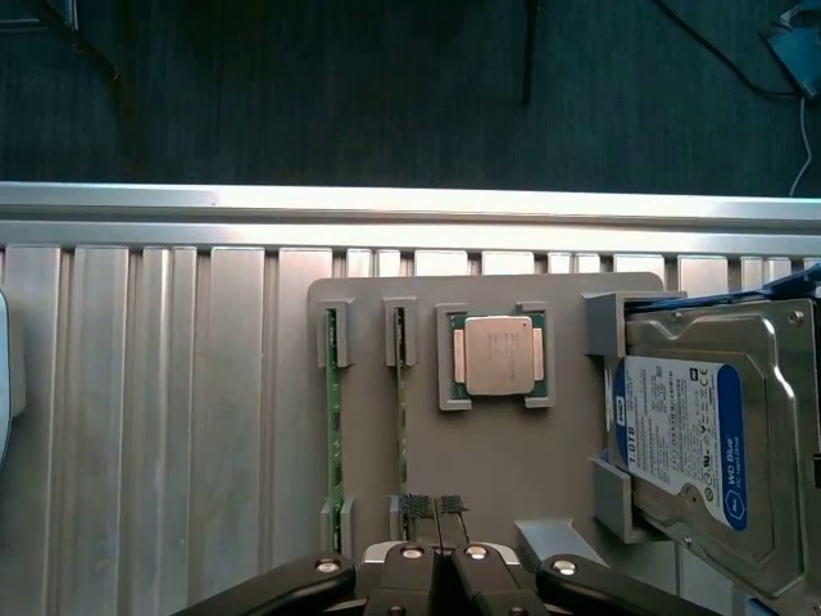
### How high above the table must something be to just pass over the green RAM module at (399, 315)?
Measured up from the table, the highest point of the green RAM module at (399, 315) is at 2.8 cm.

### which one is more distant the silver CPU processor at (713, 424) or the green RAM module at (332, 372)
Of the pair the silver CPU processor at (713, 424) and the green RAM module at (332, 372), the one farther out is the green RAM module.

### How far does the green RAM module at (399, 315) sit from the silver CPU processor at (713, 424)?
The green RAM module at (399, 315) lies at a distance from the silver CPU processor at (713, 424) of about 15.1 cm.

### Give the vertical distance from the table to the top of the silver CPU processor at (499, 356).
The top of the silver CPU processor at (499, 356) is 1.6 cm above the table.

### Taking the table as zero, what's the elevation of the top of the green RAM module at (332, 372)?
The top of the green RAM module at (332, 372) is 2.8 cm above the table.

